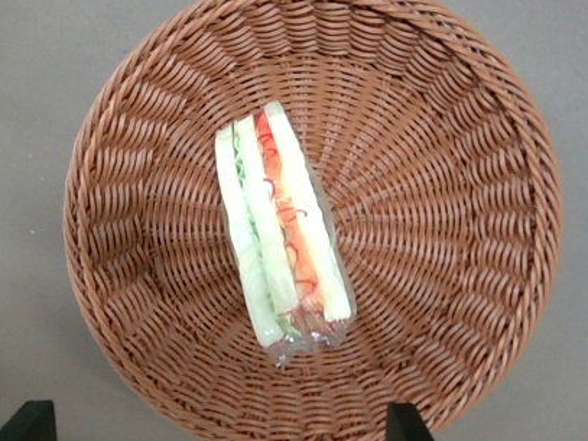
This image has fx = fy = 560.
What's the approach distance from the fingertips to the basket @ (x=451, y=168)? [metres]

0.208 metres.

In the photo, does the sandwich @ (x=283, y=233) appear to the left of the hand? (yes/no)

No.

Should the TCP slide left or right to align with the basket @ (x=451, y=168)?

Right.

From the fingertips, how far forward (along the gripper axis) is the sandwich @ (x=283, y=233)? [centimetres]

12.3 centimetres.

